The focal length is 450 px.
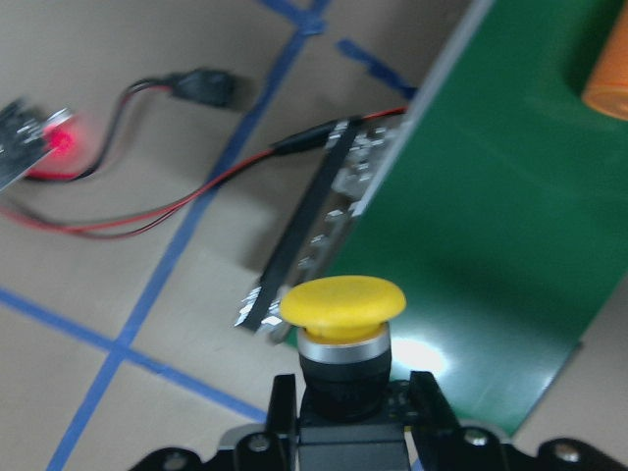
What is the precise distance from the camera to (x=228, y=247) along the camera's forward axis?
0.300m

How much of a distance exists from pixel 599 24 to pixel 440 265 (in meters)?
0.141

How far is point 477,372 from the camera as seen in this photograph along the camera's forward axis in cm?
25.4

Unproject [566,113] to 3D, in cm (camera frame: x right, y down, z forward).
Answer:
(12.6, -6.2, 22.9)

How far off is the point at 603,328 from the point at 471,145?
213 mm

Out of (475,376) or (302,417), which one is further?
(475,376)

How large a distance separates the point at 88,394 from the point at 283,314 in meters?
0.233

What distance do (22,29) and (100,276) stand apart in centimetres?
15.2

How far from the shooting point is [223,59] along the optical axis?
0.275 m

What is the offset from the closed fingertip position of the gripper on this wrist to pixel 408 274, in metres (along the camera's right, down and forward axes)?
(0.036, -0.038, 0.078)

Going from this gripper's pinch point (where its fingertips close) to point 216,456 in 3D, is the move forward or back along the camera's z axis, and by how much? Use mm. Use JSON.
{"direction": "back", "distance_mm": 45}

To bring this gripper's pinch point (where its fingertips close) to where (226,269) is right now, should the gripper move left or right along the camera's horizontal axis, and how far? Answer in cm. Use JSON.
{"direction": "left", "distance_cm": 7.3}

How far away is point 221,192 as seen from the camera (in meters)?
0.292

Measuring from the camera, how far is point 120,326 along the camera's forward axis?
30.4 centimetres

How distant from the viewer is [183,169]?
0.940 feet

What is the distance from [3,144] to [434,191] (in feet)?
0.794

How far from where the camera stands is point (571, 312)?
0.825 feet

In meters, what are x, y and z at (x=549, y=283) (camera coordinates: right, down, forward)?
(0.127, 0.025, 0.247)

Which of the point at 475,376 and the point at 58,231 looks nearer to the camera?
the point at 475,376

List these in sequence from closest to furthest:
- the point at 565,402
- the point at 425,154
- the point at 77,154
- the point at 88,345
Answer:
the point at 425,154, the point at 77,154, the point at 88,345, the point at 565,402

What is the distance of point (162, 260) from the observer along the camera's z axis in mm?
298

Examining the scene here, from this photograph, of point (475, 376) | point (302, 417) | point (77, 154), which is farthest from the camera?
point (77, 154)

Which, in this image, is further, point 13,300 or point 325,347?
point 13,300

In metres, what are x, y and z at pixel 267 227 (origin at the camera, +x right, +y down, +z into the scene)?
(-0.033, -0.007, 0.300)

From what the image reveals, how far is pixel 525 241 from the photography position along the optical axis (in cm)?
24.1

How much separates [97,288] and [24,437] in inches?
4.82

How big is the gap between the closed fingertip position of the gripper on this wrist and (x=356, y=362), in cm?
3.0
